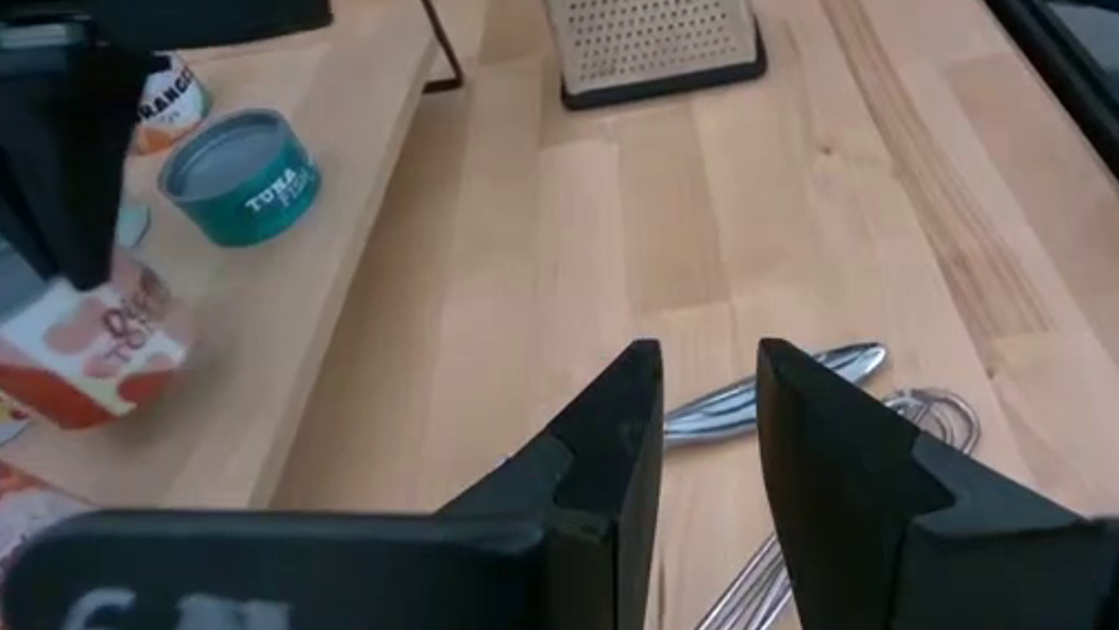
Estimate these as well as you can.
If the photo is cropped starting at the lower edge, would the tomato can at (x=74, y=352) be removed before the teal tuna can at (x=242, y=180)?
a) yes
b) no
a

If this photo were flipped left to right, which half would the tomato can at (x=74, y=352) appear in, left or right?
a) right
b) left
a

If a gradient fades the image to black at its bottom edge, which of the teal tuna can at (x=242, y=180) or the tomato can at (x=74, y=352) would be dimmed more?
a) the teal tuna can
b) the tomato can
b

